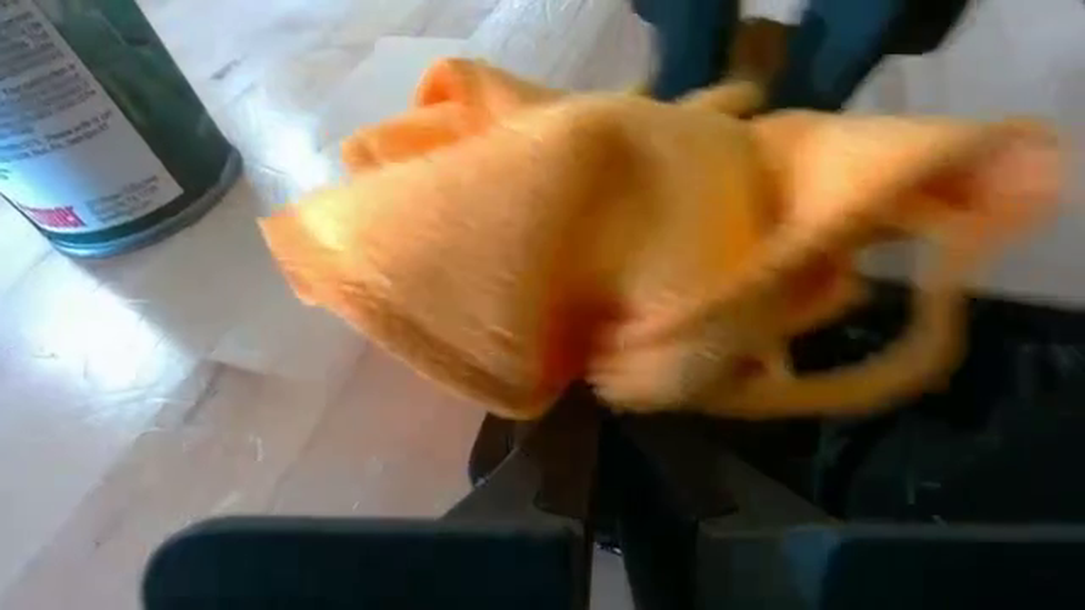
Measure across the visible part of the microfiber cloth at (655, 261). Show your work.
Real span ≈ 5.2 cm
Opposite edges: (643, 411), (668, 103)
Span in pixels = √((668 - 643)² + (411 - 103)²) = 309 px
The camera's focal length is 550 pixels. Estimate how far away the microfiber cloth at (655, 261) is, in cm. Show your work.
Depth = focal length × real span / span in pixels = 550 × 5.2 / 309 = 9.3 cm
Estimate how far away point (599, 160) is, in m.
0.087
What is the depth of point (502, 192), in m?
0.086
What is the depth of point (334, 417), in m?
0.132
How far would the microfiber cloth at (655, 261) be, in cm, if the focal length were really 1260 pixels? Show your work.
Depth = focal length × real span / span in pixels = 1260 × 5.2 / 309 = 21.2 cm
